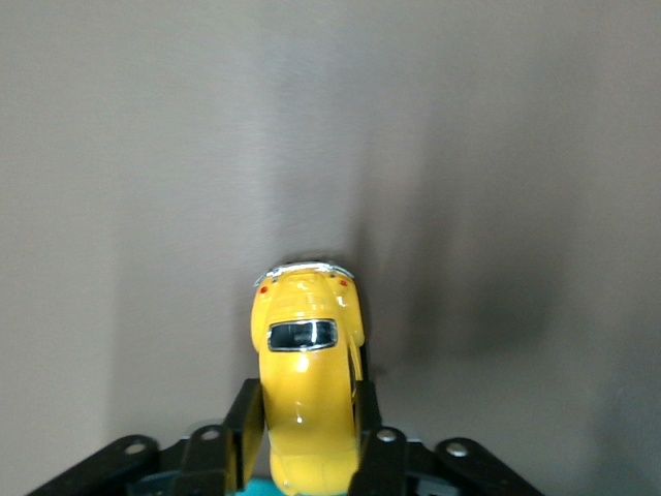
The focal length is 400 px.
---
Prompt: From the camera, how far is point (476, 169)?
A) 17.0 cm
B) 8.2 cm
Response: A

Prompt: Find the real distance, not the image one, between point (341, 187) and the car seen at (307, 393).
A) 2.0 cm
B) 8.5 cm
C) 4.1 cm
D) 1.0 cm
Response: B

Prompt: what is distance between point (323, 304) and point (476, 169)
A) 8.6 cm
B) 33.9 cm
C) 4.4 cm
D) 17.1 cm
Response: A

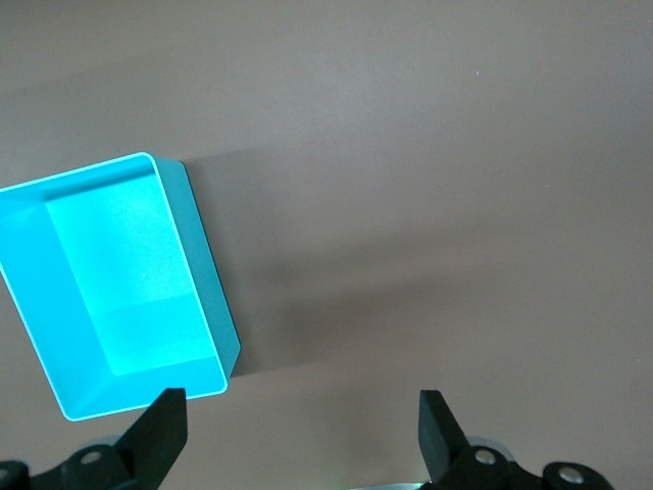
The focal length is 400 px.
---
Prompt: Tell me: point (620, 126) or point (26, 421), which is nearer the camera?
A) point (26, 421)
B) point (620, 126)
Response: B

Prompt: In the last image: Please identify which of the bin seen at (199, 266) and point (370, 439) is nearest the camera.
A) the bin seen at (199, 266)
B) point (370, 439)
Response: A

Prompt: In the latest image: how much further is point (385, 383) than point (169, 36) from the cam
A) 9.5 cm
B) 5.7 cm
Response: A

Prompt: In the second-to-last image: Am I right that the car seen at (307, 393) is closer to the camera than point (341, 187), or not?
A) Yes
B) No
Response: A

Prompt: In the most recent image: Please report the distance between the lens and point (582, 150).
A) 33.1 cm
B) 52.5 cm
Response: B

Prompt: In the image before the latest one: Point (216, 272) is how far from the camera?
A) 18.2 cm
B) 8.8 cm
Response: A

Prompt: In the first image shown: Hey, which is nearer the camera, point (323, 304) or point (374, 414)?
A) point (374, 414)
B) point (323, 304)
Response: A

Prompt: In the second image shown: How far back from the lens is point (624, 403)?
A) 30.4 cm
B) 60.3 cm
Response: B

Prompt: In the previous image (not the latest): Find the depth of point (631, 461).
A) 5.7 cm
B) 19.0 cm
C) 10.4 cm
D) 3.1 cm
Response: B

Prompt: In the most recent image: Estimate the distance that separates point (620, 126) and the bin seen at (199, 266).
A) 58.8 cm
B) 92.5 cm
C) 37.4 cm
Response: A

